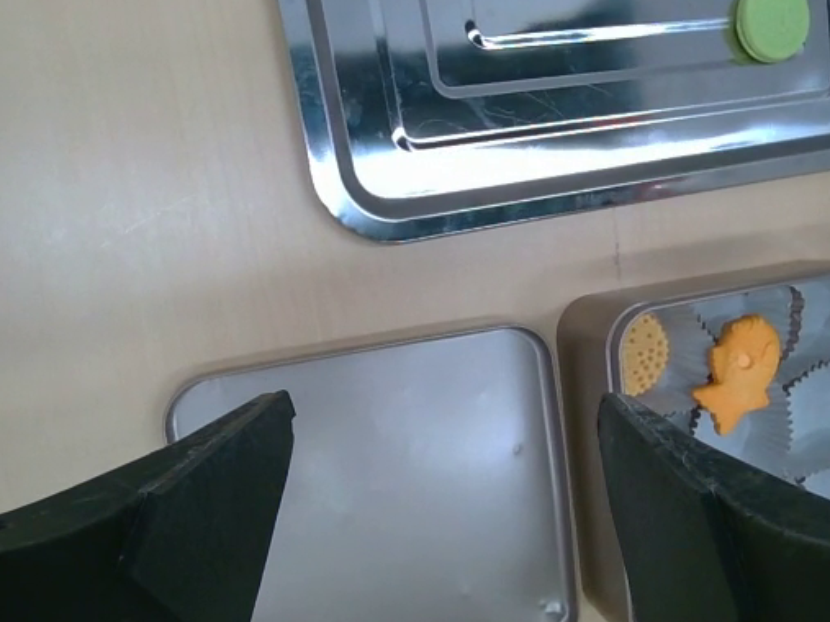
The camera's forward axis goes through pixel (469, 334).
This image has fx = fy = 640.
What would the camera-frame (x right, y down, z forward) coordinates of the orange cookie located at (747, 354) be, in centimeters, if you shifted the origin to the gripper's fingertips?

14.7, -0.6, 17.4

